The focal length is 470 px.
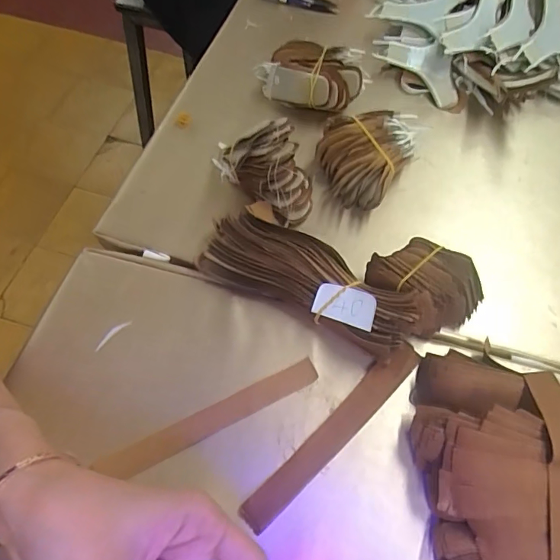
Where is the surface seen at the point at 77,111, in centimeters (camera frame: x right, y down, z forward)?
(-56.7, -47.4, 134.6)

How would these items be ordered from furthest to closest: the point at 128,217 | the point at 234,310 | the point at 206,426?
the point at 128,217 → the point at 234,310 → the point at 206,426

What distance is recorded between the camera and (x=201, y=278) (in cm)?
40.7

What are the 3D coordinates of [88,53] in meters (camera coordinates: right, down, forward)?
(-0.544, -0.645, 1.353)

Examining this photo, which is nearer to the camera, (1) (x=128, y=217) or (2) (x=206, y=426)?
(2) (x=206, y=426)

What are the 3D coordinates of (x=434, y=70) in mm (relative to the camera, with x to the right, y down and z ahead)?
(167, -226, 489)

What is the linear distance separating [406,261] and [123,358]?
236mm

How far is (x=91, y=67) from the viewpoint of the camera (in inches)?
53.32

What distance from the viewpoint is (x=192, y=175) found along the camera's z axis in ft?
1.526

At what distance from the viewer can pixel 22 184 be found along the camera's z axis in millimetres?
1319

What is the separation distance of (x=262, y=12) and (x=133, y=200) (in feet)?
0.986

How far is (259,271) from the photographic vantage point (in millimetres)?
383

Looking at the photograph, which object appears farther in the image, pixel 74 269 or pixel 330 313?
pixel 74 269

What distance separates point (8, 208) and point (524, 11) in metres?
1.289

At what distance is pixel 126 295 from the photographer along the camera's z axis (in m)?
0.404

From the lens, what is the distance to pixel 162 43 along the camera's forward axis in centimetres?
133.6

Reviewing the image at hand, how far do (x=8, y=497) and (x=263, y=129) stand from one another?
29.6cm

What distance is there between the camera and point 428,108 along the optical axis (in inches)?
19.43

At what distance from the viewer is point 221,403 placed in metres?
0.360

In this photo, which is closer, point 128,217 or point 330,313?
point 330,313

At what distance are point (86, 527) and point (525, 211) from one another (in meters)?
0.420

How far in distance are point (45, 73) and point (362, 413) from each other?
147.7 cm

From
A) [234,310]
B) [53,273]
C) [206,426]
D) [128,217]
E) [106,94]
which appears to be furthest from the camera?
[106,94]
